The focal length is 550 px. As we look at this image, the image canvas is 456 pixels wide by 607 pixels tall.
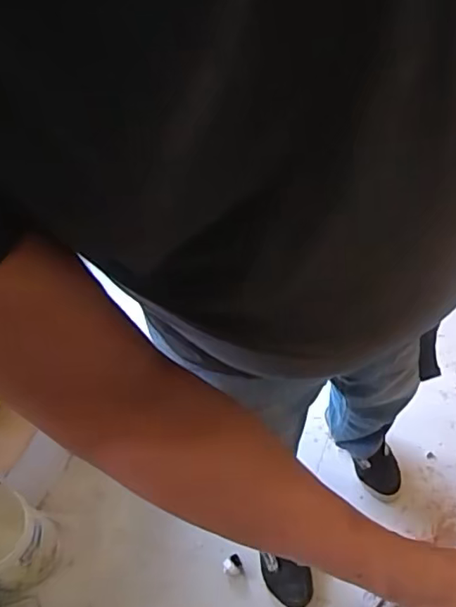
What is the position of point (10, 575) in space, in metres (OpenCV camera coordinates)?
(-0.440, 0.560, 1.093)

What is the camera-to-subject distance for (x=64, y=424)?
0.895 feet

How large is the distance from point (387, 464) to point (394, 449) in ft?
0.262

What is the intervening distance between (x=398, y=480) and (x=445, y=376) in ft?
1.057

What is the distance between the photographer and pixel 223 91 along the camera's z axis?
0.682ft

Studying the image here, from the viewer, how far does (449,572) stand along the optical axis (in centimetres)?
31.4

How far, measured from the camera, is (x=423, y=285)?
0.330 meters

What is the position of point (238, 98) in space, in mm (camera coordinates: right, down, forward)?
(6, -70, 211)

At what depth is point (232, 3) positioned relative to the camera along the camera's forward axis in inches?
7.34

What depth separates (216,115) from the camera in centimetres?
21.5

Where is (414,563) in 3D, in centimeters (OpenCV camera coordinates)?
(11.9, 16.5, 31.4)

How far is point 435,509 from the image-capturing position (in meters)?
1.159

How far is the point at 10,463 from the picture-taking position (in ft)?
3.485

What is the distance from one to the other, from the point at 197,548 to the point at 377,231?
1.040m

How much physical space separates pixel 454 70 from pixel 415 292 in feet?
0.495

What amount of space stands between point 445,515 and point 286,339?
103.5cm

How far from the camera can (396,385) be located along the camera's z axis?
0.832m
